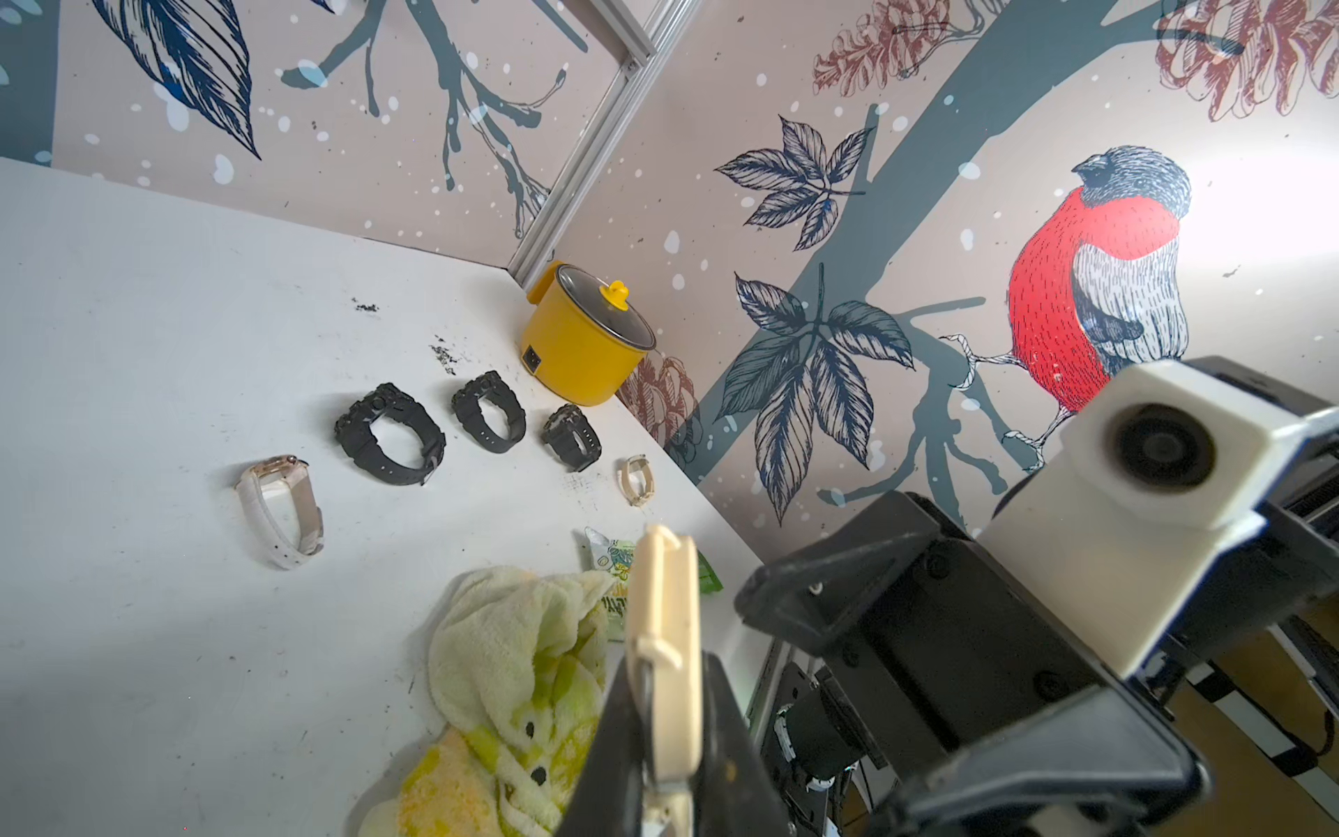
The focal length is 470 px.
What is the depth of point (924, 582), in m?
0.167
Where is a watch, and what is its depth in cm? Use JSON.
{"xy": [388, 402], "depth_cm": 38.0}
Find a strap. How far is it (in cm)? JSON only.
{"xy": [290, 553], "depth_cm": 28.4}
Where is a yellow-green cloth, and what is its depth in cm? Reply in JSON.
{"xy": [518, 637], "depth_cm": 29.8}
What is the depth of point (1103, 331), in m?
0.564
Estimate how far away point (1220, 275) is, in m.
0.521
